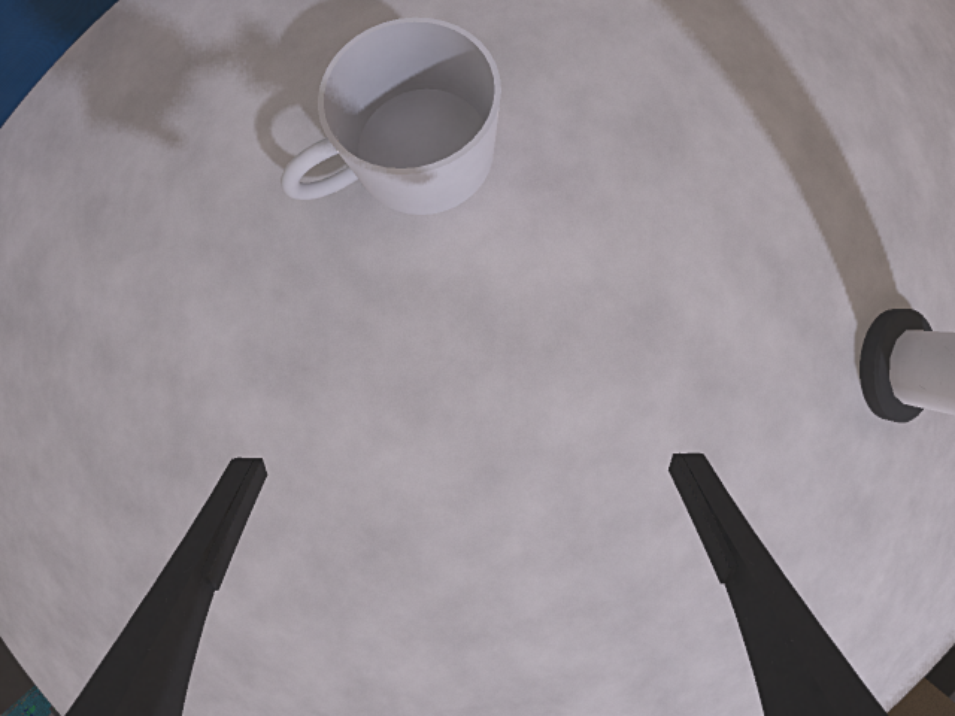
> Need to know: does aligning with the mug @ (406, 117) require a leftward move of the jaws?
yes
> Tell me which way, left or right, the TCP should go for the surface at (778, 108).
That's right.
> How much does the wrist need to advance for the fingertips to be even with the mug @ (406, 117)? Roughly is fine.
Roughly 0.22 metres.
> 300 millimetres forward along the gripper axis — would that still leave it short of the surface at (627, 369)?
no
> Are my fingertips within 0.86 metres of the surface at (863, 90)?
yes
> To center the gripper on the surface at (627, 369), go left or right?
It's right for the surface at (627, 369).
